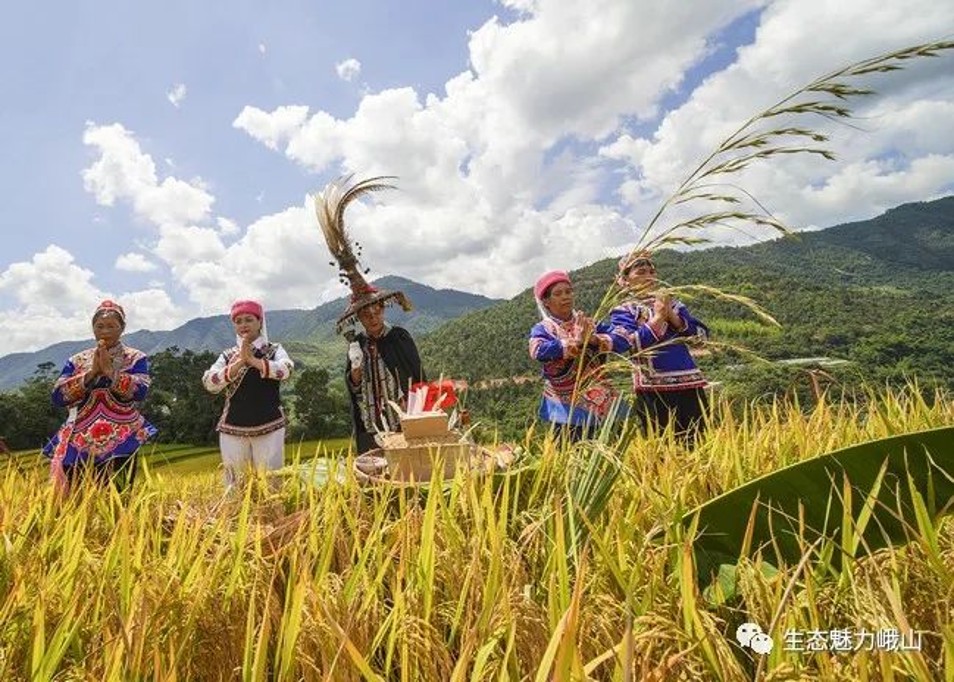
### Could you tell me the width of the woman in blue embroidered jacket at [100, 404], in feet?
2 feet, roughly.

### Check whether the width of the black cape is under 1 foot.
No

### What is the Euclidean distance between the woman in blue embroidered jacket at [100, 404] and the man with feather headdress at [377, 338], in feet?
My estimate is 5 feet.

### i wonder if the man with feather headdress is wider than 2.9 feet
No

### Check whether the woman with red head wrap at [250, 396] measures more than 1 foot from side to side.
Yes

